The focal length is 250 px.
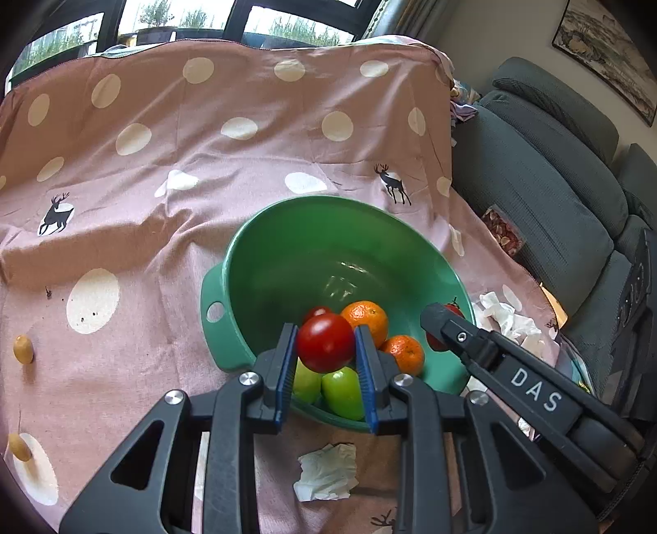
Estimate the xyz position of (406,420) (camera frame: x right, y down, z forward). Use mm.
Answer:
(24, 47, 66)

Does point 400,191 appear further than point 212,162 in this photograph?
Yes

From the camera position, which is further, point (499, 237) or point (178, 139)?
point (499, 237)

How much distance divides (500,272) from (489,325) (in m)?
0.221

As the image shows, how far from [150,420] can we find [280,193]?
1.086 ft

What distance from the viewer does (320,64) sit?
1.447 feet

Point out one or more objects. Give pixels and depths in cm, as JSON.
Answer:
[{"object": "green bowl", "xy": [288, 247], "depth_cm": 23.8}, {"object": "red tomato", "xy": [325, 342], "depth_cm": 11.0}, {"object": "pink polka-dot cloth", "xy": [164, 164], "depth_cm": 30.3}]

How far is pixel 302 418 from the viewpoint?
0.550 ft

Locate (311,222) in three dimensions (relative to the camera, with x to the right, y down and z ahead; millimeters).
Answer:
(-17, -45, 241)

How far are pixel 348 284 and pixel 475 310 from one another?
22.6cm

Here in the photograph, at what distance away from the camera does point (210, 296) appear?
0.136 metres

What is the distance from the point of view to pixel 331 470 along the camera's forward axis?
0.135 meters

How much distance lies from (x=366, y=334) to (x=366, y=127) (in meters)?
0.491

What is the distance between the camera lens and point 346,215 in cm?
25.0

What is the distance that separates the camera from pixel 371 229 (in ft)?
0.861

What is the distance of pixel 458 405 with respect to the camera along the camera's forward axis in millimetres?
69

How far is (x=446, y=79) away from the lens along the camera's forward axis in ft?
1.486

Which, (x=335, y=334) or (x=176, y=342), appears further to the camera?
(x=176, y=342)
